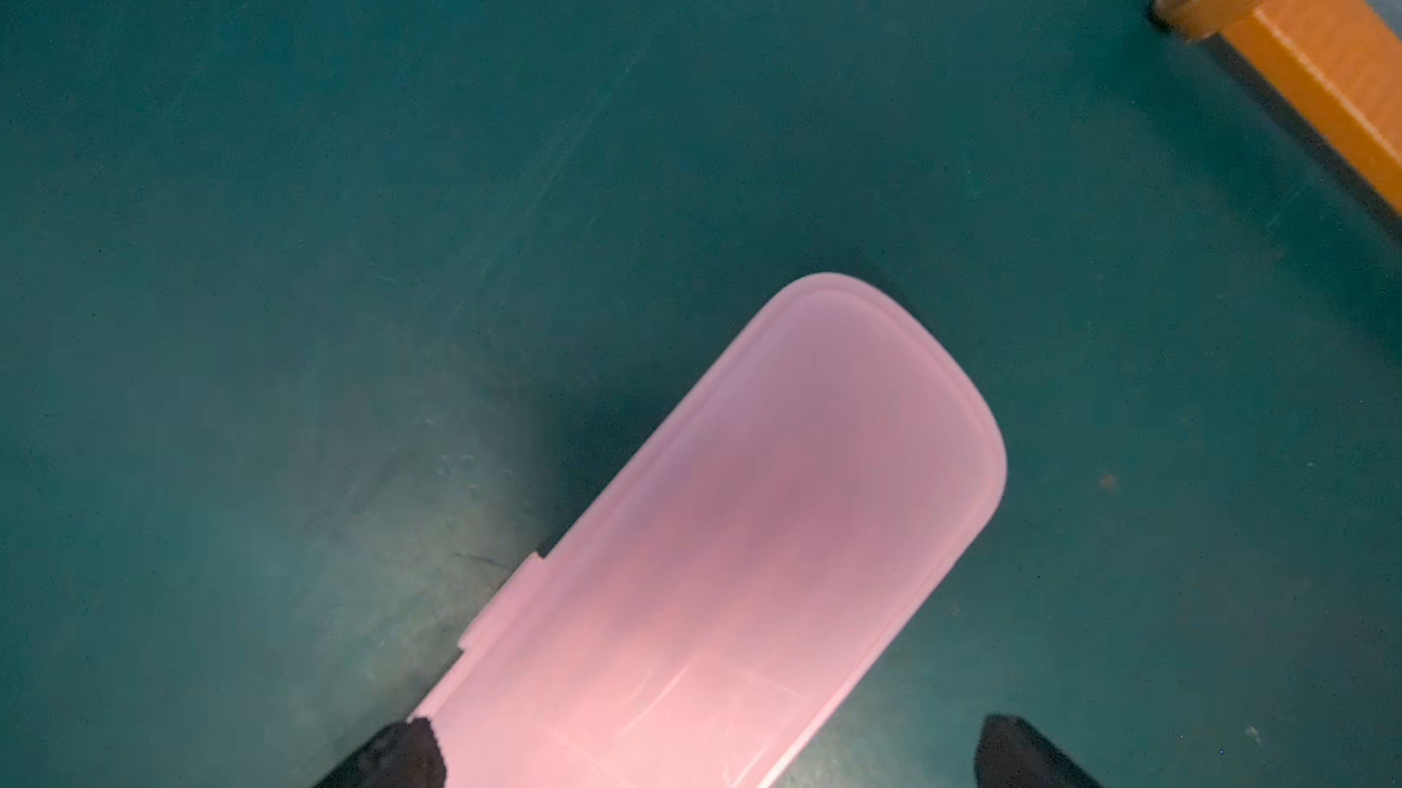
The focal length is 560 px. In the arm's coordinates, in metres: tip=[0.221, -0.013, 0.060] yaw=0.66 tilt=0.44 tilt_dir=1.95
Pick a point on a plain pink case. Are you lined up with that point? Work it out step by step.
Plain pink case: pixel (742, 561)
Where the gripper would land: (686, 618)
Gap right in the picture ≈ 0.014 m
Gap up in the picture ≈ 0.013 m
Picture right, in the arm's axes = (cos(yaw), sin(yaw)) = (cos(0.66), sin(0.66)) = (0.790, 0.613)
Picture up, in the arm's axes = (-sin(yaw), cos(yaw)) = (-0.613, 0.790)
Move = gap right * picture right + gap up * picture up = 0.014 * (0.790, 0.613) + 0.013 * (-0.613, 0.790) = (0.003, 0.019) m
New position = tip + move = (0.221, -0.013) + (0.003, 0.019) = (0.224, 0.006) m
Length of the move = sqrt(0.003^2 + 0.019^2) = 0.019 m
Lined up (within 0.02 m)? 0.019 < 0.02, so yes
